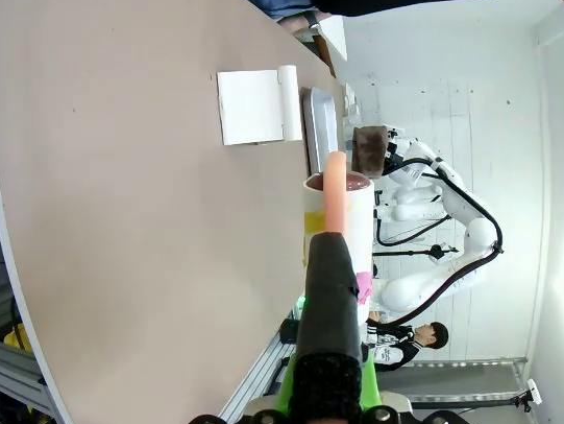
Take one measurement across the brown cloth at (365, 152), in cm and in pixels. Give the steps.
Real span ≈ 10.1 cm
Endpoints: (352, 152), (385, 152)
Span in the image = 385 − 352 = 33 px
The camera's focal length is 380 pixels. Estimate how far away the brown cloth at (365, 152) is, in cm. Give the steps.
Distance from the camera = focal length × real span ÷ span in the image = 380 × 10.1 ÷ 33 = 116.3 cm
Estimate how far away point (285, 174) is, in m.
0.74
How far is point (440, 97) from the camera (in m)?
3.47
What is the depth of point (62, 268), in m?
0.24
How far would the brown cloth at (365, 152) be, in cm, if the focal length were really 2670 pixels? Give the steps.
Distance from the camera = focal length × real span ÷ span in the image = 2670 × 10.1 ÷ 33 = 817.2 cm
